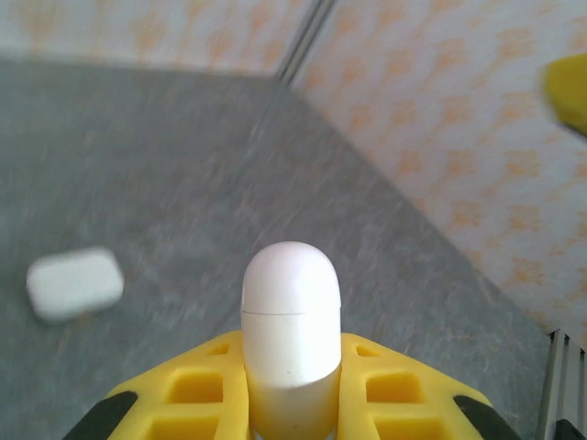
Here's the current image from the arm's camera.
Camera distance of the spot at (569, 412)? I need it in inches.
18.4 in.

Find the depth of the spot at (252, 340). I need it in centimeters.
7.2 cm.

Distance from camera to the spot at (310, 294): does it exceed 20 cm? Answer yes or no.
No.

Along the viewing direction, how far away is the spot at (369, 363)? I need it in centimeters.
7.3 cm.

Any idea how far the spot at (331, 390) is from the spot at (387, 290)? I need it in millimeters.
406 mm.

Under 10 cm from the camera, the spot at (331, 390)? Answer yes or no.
Yes.

